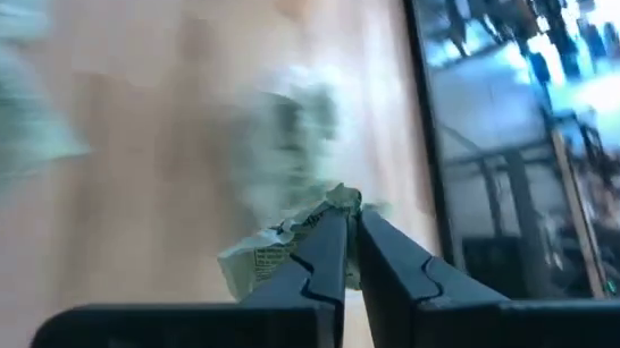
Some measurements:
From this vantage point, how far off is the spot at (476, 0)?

The spot at (476, 0) sits about 261.9 centimeters away.

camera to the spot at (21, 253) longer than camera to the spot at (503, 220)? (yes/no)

no

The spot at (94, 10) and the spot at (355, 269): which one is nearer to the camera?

The spot at (355, 269) is closest.

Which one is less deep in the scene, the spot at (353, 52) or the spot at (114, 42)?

It's the spot at (114, 42).

